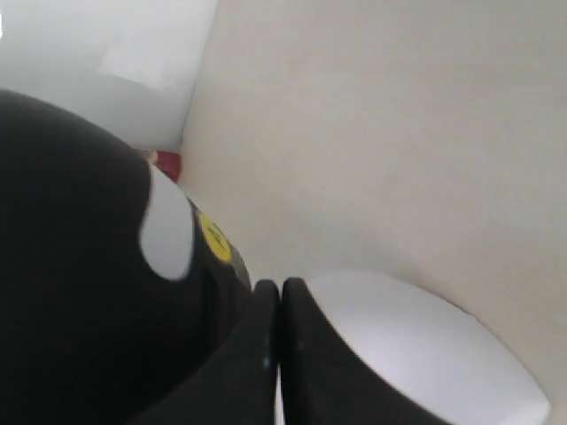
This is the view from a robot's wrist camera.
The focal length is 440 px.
Q1. From the camera, how far is point x=407, y=149? Answer in millimetres.
A1. about 363 millimetres

Q2. Need depth of point x=476, y=276 from the camera. Answer in millimetres.
A2. about 289 millimetres

Q3. Find the distance between point x=435, y=42 and the camera. Answer in millimetres.
A3. about 359 millimetres

Q4. Which lies at the greater depth: point x=467, y=246 or point x=425, y=35?
A4. point x=425, y=35

